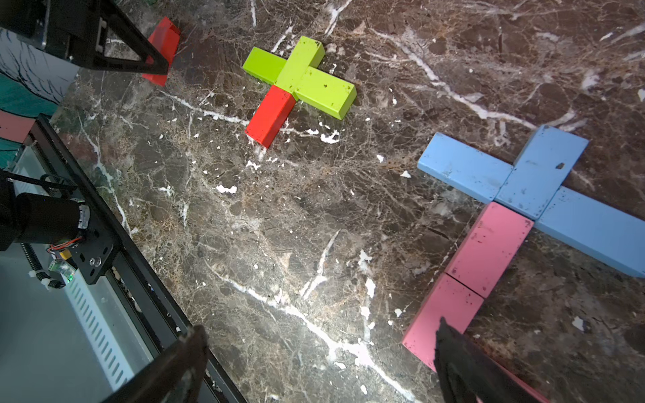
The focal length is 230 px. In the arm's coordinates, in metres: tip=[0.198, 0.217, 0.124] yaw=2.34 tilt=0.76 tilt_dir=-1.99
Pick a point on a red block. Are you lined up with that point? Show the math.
Red block: pixel (278, 102)
Spot straight below the gripper: (363, 299)
Error right in the picture ~ -0.082 m
Error up in the picture ~ 0.188 m
Picture right, in the arm's axes = (cos(yaw), sin(yaw)) = (cos(2.34), sin(2.34)) = (-0.696, 0.718)
Picture up, in the arm's axes = (-sin(yaw), cos(yaw)) = (-0.718, -0.696)
Move = error right * picture right + error up * picture up = -0.082 * (-0.696, 0.718) + 0.188 * (-0.718, -0.696) = (-0.078, -0.190) m
Target = tip + move = (0.198, 0.217) + (-0.078, -0.190) = (0.120, 0.027) m
Distance to move = sqrt((-0.078)**2 + (-0.190)**2) = 0.205 m
Lined up (within 0.02 m)? 0.205 >= 0.02, so no
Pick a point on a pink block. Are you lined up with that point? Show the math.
Pink block: pixel (487, 251)
Spot straight below the gripper: (363, 299)
Error right in the picture ~ 0.093 m
Error up in the picture ~ 0.038 m
Picture right, in the arm's axes = (cos(yaw), sin(yaw)) = (cos(2.34), sin(2.34)) = (-0.696, 0.718)
Picture up, in the arm's axes = (-sin(yaw), cos(yaw)) = (-0.718, -0.696)
Move = error right * picture right + error up * picture up = 0.093 * (-0.696, 0.718) + 0.038 * (-0.718, -0.696) = (-0.092, 0.040) m
Target = tip + move = (0.198, 0.217) + (-0.092, 0.040) = (0.106, 0.257) m
Distance to move = sqrt((-0.092)**2 + 0.040**2) = 0.100 m
Lined up (within 0.02 m)? 0.100 >= 0.02, so no
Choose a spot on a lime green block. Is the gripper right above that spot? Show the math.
Lime green block: pixel (263, 64)
Spot straight below the gripper: (363, 299)
Error right in the picture ~ -0.106 m
Error up in the picture ~ 0.242 m
Picture right, in the arm's axes = (cos(yaw), sin(yaw)) = (cos(2.34), sin(2.34)) = (-0.696, 0.718)
Picture up, in the arm's axes = (-sin(yaw), cos(yaw)) = (-0.718, -0.696)
Move = error right * picture right + error up * picture up = -0.106 * (-0.696, 0.718) + 0.242 * (-0.718, -0.696) = (-0.100, -0.245) m
Target = tip + move = (0.198, 0.217) + (-0.100, -0.245) = (0.098, -0.028) m
Distance to move = sqrt((-0.100)**2 + (-0.245)**2) = 0.265 m
Lined up (within 0.02 m)? 0.265 >= 0.02, so no
